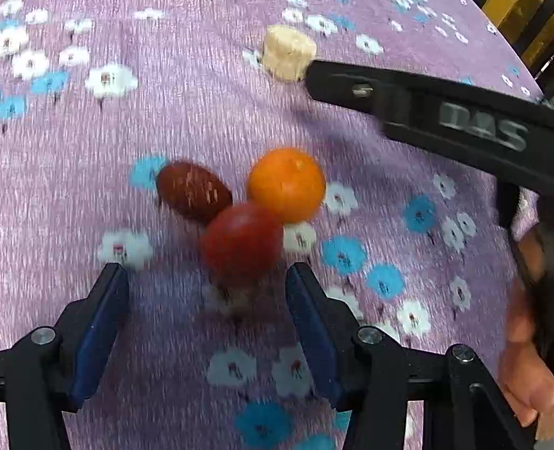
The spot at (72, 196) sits 12.1 cm from the camera.
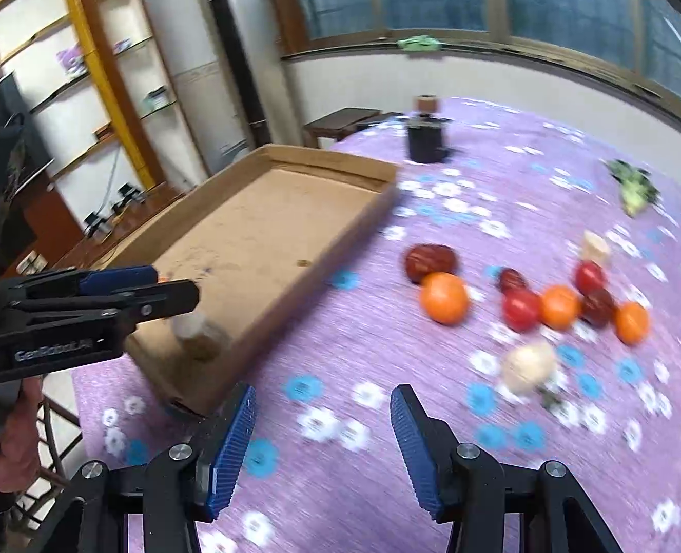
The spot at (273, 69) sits 159.5 cm from the camera.
